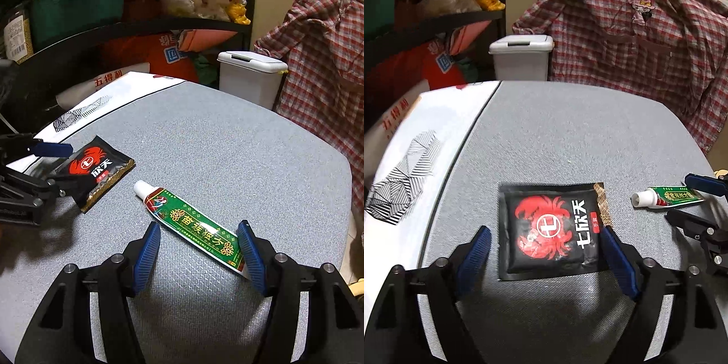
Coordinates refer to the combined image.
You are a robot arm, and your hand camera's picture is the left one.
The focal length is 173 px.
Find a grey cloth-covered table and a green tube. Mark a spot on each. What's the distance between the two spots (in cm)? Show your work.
Grey cloth-covered table: at (226, 134), depth ≈ 20.2 cm
Green tube: at (196, 224), depth ≈ 12.3 cm
Offset across the image ≈ 9.6 cm
Depth offset = 20.2 - 12.3 = 7.9 cm
Distance = √(offset across the image² + depth offset²) = √(9.6² + 7.9²) = 12.4 cm
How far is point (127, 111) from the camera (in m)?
0.236
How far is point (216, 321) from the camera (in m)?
0.086
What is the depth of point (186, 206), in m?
0.131
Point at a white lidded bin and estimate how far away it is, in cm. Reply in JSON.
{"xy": [250, 76], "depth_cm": 43.1}
